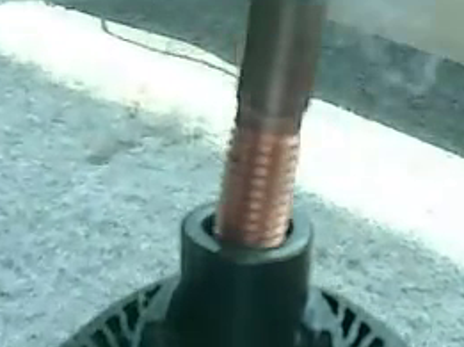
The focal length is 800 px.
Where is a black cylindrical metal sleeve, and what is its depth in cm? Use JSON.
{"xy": [235, 315], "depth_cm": 10.8}
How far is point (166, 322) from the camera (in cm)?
11.2
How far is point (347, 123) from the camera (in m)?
0.434
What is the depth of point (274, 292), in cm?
10.8
